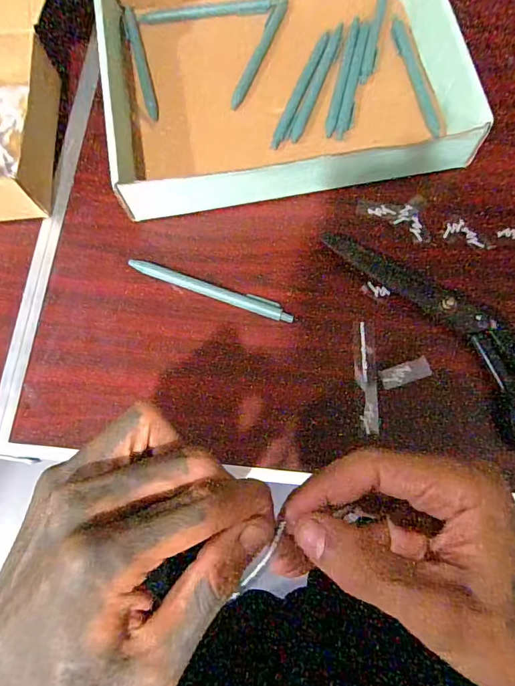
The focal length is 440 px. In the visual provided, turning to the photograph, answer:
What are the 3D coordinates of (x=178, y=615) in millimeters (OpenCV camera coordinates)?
(-31, 105, 169)

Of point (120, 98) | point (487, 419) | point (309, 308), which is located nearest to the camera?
point (487, 419)

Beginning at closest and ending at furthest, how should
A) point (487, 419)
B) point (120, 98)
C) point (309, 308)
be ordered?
point (487, 419)
point (309, 308)
point (120, 98)

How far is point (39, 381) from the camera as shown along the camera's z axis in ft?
1.141

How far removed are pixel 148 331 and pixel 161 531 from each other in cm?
21.8

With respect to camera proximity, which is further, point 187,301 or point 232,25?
point 232,25

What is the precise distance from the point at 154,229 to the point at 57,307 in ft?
0.346

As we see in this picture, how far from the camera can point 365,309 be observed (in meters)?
0.361

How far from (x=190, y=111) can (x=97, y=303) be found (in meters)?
0.205

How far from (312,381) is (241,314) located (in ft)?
0.260

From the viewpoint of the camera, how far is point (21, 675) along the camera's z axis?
0.166 m

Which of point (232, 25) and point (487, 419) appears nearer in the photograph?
point (487, 419)

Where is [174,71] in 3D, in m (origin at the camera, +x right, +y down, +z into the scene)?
(-0.081, -0.266, 0.427)

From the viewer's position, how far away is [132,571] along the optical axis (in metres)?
0.154

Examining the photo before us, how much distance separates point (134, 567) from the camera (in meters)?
0.155

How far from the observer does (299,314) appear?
1.186 feet

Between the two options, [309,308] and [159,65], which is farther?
[159,65]

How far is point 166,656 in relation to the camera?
0.533 ft

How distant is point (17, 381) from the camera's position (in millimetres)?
347

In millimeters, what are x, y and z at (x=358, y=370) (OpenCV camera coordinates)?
(81, 22, 348)

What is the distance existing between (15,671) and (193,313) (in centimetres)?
24.9

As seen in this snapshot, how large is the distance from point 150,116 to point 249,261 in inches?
6.89

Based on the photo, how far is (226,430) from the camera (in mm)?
331
